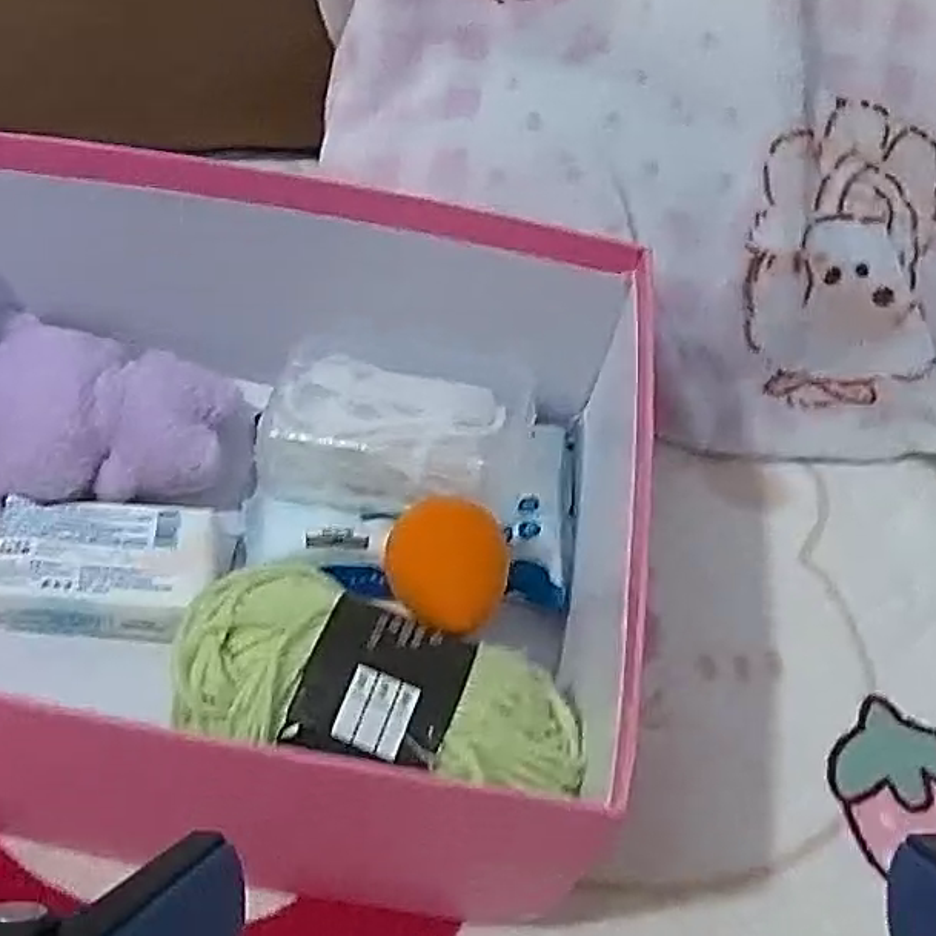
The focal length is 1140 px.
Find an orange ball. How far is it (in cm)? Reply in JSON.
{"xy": [446, 557], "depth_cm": 31.8}
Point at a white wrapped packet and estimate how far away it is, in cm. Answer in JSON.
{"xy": [89, 587], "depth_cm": 32.2}
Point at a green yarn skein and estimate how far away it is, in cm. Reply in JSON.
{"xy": [235, 664], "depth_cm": 27.5}
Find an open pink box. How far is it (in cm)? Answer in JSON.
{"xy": [389, 821], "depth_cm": 25.0}
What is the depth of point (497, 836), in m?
0.25
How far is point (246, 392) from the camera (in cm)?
38.8
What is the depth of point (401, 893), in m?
0.29
